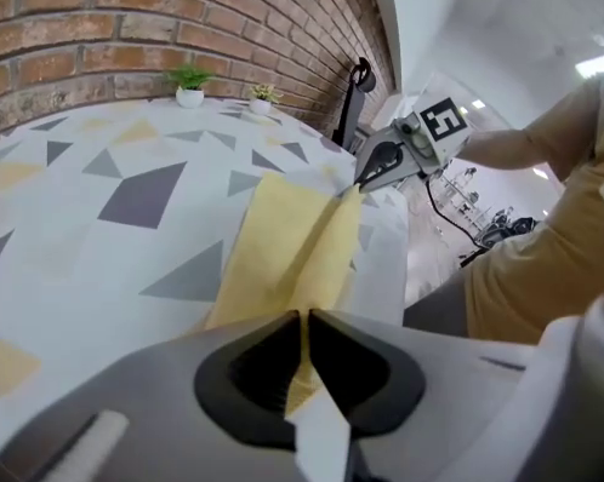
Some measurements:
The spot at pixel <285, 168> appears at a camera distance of 295 millimetres.
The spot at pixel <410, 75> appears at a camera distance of 1491 millimetres.
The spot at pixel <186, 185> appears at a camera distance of 178 millimetres.
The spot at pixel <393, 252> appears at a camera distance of 282 millimetres.
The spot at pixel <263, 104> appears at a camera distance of 414 millimetres.
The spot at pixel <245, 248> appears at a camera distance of 168 millimetres.
